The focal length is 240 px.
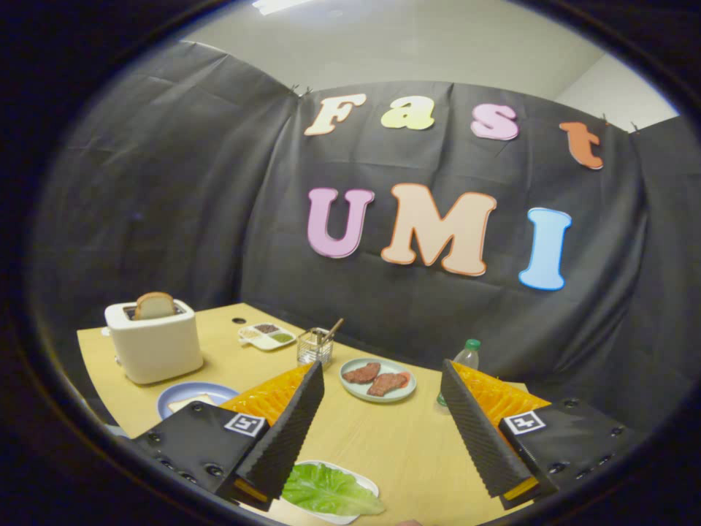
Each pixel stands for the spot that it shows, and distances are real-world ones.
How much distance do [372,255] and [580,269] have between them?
2.479 ft

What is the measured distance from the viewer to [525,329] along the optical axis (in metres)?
0.606

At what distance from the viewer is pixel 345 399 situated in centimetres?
47.3

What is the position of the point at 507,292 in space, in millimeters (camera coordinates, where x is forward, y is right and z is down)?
(642, 496, 107)

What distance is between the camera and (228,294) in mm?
1064

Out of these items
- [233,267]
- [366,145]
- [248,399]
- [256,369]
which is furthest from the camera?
[233,267]

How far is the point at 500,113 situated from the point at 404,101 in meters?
0.413

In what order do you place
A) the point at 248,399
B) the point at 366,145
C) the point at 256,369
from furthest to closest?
the point at 366,145
the point at 256,369
the point at 248,399

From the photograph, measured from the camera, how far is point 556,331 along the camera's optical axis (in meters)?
0.550

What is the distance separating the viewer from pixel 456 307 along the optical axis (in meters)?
0.716

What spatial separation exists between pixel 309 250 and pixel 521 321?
2.773ft

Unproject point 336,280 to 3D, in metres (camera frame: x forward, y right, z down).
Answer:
(0.918, -0.056, 0.078)

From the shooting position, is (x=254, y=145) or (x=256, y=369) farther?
(x=254, y=145)

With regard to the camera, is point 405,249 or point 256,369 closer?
point 256,369

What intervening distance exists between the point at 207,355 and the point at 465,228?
2.920 feet

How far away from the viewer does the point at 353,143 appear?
0.890 metres

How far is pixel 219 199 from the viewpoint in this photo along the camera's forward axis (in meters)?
0.922

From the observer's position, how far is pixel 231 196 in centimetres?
97.1

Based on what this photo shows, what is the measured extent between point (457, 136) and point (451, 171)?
0.180 metres

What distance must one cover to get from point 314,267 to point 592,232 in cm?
108.3

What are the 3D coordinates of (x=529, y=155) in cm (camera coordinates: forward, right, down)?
(59.1, 61.3, -46.2)

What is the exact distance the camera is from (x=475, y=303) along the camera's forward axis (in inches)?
27.14

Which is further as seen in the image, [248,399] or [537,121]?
[537,121]
